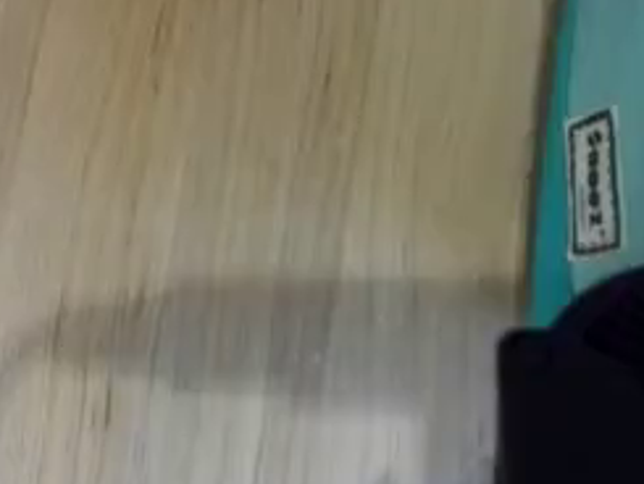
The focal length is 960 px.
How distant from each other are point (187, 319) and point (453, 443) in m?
0.079

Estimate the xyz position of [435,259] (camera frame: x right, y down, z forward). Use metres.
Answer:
(0.032, 0.005, 0.264)

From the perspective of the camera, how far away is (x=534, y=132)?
10.51 inches

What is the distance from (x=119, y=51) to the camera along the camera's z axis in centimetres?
28.3

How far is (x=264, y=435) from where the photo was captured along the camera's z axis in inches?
10.27

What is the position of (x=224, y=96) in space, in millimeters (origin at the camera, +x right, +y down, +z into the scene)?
(-26, -41, 277)

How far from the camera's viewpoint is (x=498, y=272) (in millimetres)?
262

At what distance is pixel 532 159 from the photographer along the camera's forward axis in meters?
0.266

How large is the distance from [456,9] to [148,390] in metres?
0.136

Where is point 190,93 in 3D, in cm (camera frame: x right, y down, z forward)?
(-3.6, -4.2, 27.9)

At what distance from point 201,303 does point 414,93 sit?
0.083 metres

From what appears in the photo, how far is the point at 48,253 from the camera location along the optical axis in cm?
27.5

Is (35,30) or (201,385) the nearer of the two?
(201,385)

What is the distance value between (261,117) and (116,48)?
0.045 m

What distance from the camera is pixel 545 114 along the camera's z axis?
26.7 centimetres

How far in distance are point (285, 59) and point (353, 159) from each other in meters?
0.035

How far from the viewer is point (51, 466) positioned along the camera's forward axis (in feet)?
0.870

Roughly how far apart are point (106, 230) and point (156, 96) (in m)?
0.040

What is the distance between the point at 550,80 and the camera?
26.9 cm
